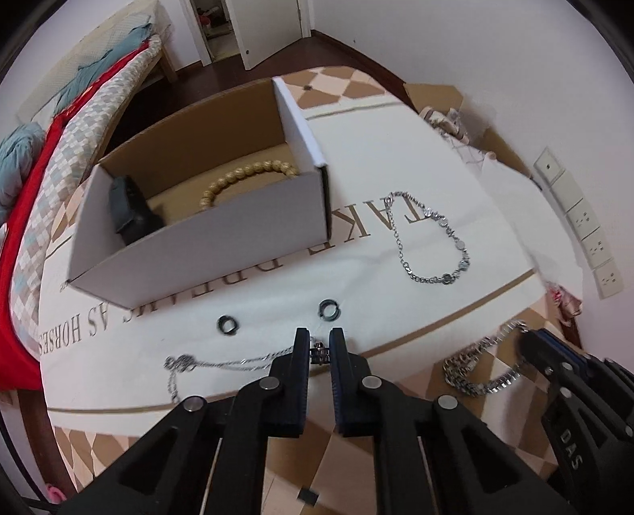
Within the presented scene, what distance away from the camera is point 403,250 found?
165 millimetres

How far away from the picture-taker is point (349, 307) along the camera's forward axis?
0.152 meters

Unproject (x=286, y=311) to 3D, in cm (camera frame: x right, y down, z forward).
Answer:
(-2.0, 3.5, 15.4)

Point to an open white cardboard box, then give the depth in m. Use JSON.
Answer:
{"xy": [202, 238], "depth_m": 0.121}

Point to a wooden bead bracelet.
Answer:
(242, 180)

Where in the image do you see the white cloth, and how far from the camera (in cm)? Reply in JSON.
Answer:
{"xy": [396, 150], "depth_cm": 20.7}

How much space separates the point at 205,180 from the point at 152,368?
169mm

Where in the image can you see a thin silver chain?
(219, 363)

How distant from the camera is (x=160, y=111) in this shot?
3.835ft

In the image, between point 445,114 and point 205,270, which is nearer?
point 205,270

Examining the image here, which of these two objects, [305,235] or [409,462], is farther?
[305,235]

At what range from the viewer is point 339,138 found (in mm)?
217

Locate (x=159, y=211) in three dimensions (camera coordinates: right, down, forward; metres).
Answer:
(-0.151, -0.045, 0.199)

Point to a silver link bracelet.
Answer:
[432, 238]

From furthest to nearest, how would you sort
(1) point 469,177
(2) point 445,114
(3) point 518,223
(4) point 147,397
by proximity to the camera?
(2) point 445,114
(3) point 518,223
(1) point 469,177
(4) point 147,397

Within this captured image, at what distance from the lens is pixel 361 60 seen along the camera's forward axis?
1125 mm

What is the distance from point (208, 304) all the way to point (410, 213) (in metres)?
0.163

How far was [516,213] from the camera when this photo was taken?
0.447 metres

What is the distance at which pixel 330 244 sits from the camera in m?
0.171

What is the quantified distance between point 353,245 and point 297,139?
0.266 ft

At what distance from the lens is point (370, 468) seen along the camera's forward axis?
108 mm

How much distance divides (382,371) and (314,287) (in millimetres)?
69
